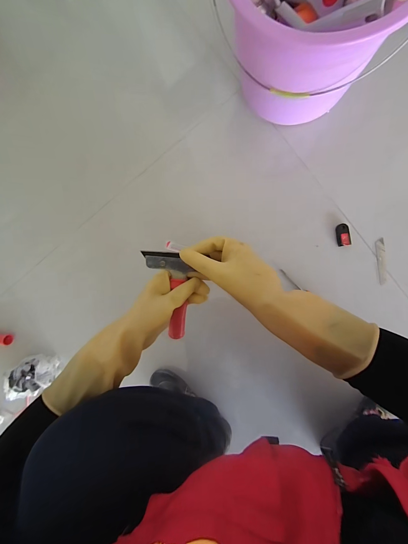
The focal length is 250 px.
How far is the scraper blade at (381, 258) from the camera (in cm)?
57.2
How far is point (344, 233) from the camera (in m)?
0.56
